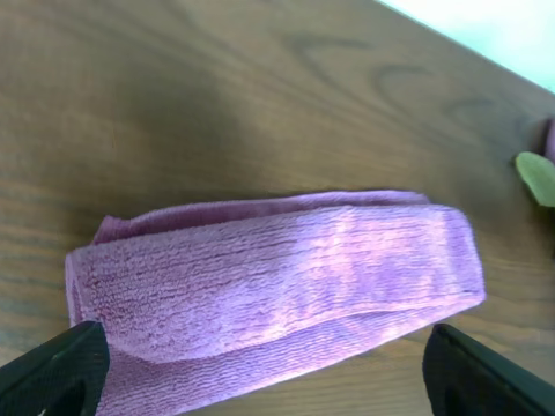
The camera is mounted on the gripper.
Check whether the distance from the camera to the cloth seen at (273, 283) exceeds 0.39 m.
Nope

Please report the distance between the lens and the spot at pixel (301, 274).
0.244 m

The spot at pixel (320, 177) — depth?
0.301 m

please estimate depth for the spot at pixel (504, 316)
0.373 m

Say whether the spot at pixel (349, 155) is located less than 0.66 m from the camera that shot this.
Yep

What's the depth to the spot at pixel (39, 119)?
0.208 m

